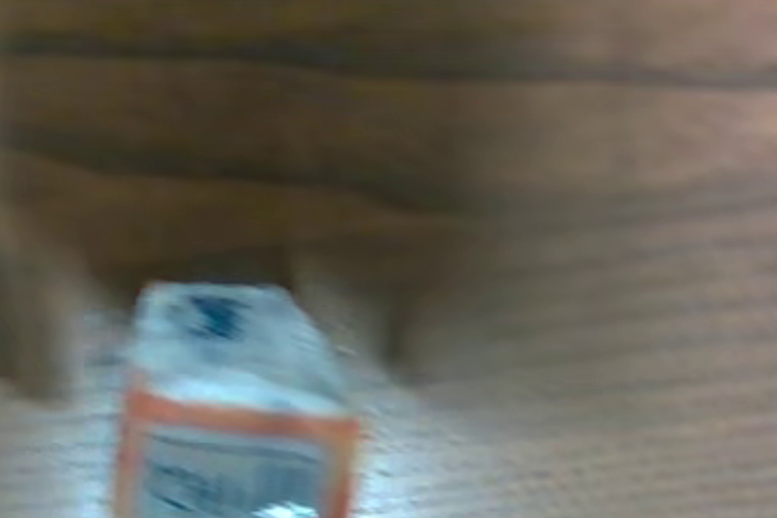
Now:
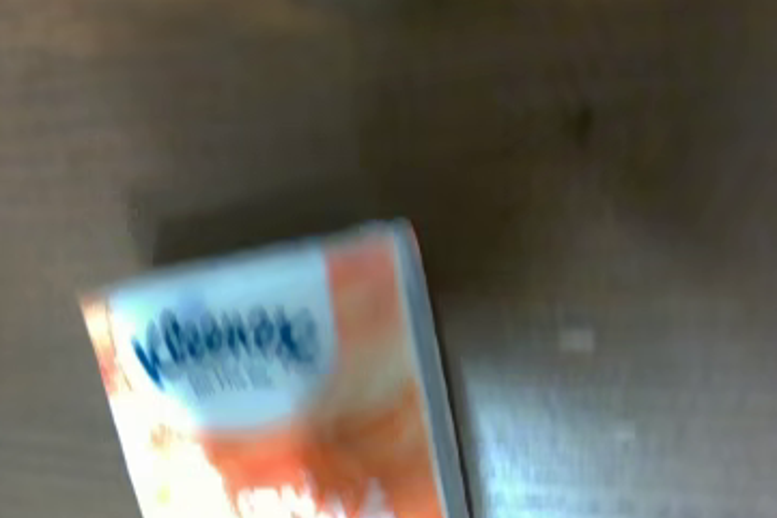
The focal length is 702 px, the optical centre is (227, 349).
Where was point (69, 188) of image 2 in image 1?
out of view
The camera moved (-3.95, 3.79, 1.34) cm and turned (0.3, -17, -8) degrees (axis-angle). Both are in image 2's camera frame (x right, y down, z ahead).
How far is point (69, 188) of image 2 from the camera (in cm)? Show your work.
In image 1: out of view, so can't triangulate
Depth by eye ≈ 13.7 cm
